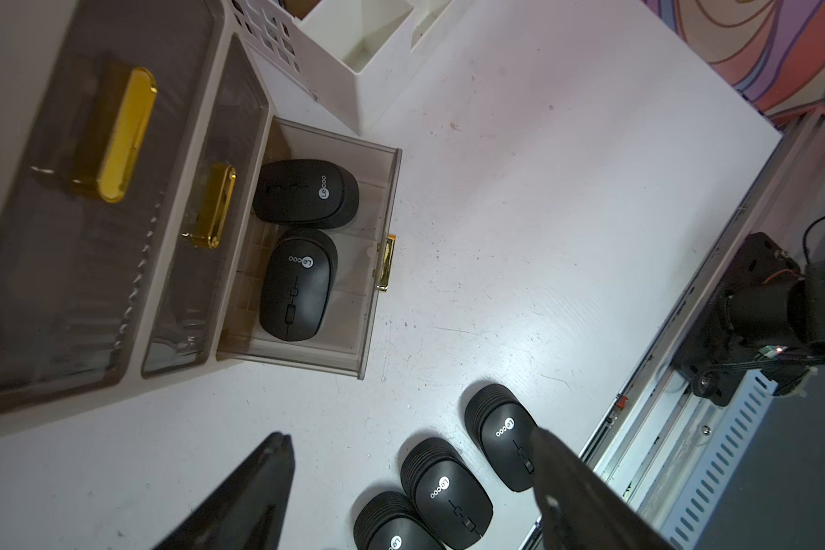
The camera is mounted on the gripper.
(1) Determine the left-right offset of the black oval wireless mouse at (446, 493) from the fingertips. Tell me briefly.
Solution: From here, 3.5 cm to the right.
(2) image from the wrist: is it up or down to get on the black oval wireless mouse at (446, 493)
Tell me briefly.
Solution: Down, in its own frame.
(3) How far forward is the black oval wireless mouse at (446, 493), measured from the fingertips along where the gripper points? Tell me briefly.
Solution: Approximately 10.8 cm.
